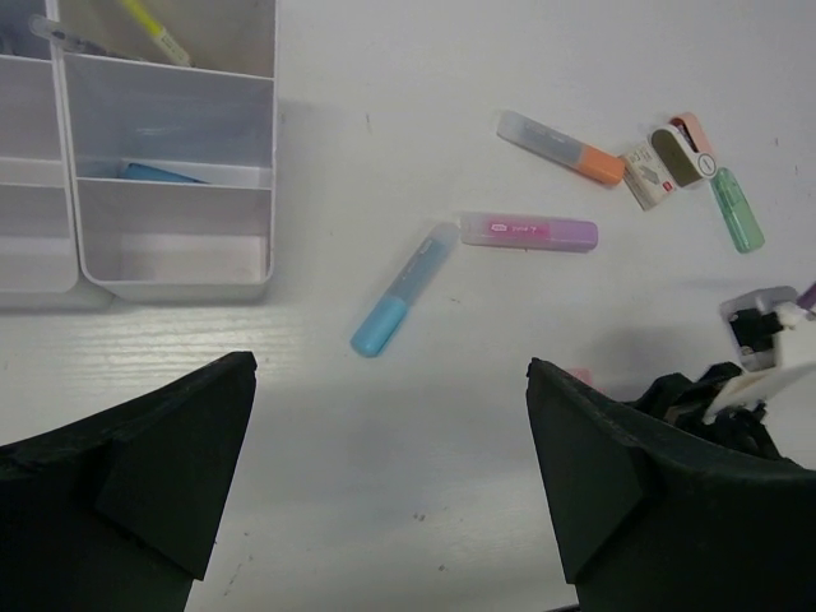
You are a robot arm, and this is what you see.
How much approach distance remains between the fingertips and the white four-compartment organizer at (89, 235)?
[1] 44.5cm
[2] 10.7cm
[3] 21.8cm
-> [2] 10.7cm
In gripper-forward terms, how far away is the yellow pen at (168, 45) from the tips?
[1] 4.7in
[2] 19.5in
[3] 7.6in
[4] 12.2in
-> [3] 7.6in
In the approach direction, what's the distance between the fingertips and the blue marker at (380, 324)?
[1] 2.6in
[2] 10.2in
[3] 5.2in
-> [3] 5.2in
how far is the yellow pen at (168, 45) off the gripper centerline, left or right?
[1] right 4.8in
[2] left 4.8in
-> [2] left 4.8in
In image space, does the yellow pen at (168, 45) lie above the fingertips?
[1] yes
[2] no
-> [1] yes
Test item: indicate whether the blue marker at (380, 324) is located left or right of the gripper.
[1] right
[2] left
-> [2] left
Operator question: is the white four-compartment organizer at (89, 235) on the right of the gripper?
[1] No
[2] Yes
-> [1] No
